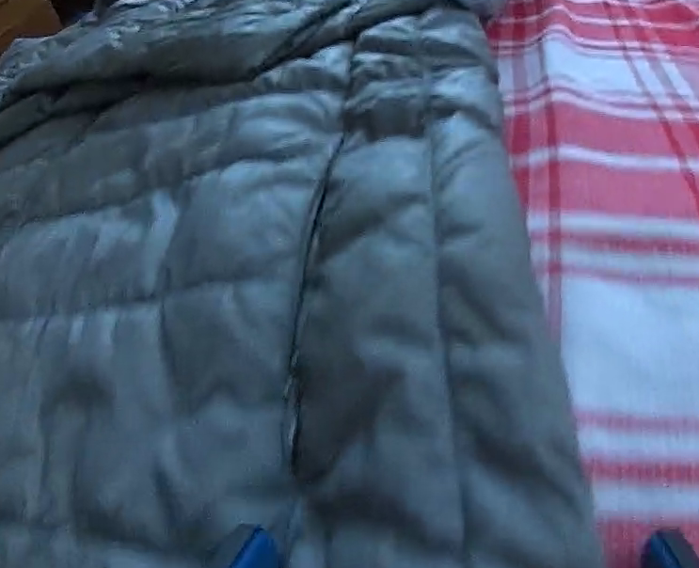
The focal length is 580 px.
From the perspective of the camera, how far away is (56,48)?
0.425 m

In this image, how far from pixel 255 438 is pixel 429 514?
4.7 centimetres

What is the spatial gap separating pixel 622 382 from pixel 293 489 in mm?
77

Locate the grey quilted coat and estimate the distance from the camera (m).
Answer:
(208, 267), 0.172 m

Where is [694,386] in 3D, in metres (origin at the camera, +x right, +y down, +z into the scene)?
(0.077, 0.021, 0.112)

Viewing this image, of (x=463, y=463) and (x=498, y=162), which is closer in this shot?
(x=463, y=463)

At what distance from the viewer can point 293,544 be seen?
0.357 feet

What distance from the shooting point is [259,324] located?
0.496 ft

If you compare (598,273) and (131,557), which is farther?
(598,273)

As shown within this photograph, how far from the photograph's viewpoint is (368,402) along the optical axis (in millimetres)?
122

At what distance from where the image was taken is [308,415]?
0.421 feet

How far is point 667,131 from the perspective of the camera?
183 millimetres

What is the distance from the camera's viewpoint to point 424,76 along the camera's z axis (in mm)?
214

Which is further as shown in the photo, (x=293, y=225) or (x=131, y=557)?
(x=293, y=225)

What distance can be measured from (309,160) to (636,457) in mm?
142

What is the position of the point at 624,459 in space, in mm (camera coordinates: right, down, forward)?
(57, 36, 106)

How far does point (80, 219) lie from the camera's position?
0.723ft

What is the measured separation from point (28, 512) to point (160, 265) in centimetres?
8.5
